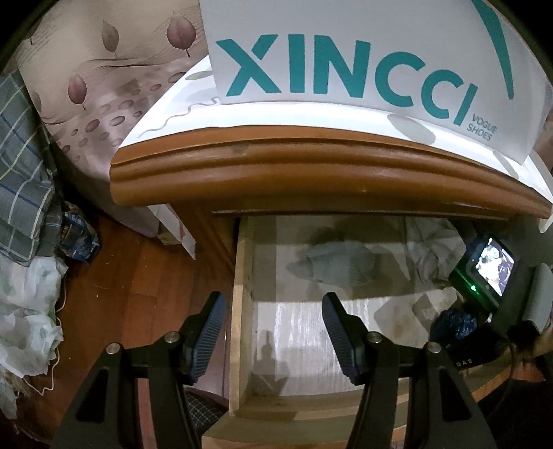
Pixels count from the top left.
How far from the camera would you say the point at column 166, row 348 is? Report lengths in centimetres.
The depth is 6.4 cm.
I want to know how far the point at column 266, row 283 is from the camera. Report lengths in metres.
Maybe 0.279 m.
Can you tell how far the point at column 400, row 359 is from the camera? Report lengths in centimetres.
The depth is 6.2 cm.
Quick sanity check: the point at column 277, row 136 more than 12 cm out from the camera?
No
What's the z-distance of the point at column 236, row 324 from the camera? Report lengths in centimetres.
The point at column 236, row 324 sits about 19.3 cm away.
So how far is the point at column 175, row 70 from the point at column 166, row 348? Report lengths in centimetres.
Roughly 49.1 cm in a straight line.
